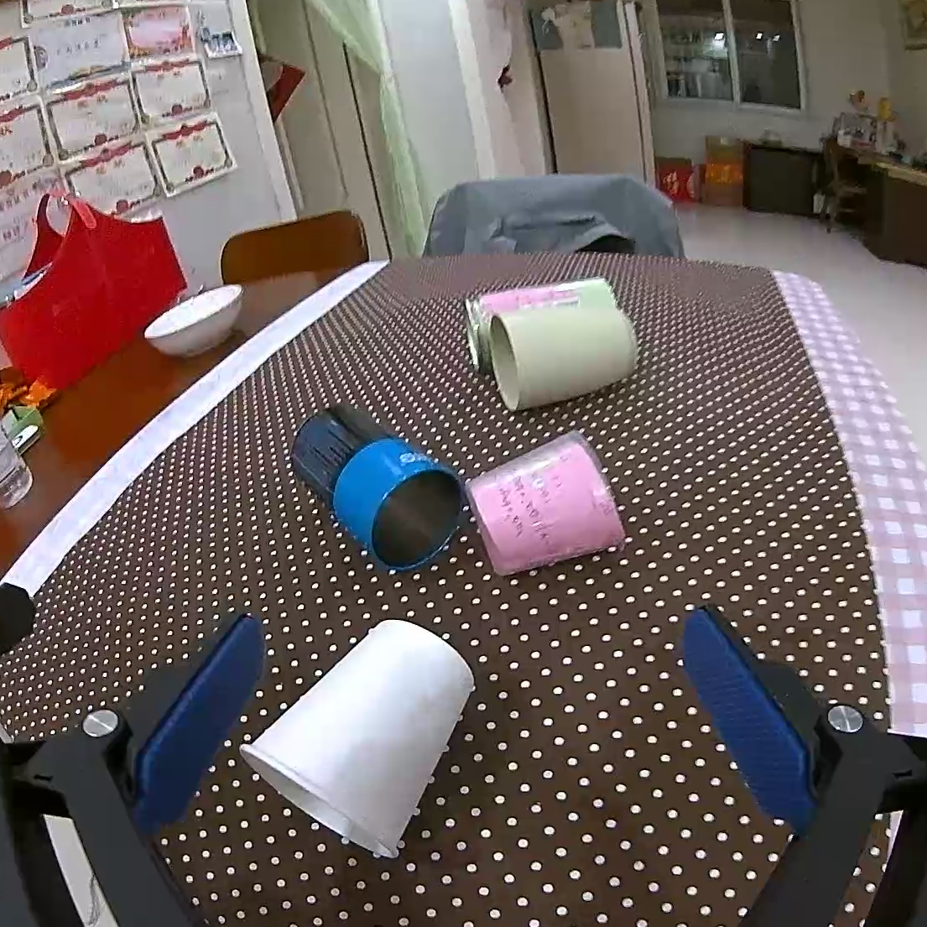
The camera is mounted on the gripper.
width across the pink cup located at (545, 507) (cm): 6.9
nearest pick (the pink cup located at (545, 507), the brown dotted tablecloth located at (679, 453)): pink cup
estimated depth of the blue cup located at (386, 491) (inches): 10.7
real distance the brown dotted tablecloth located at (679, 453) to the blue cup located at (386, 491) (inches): 8.3
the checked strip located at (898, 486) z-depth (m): 0.283
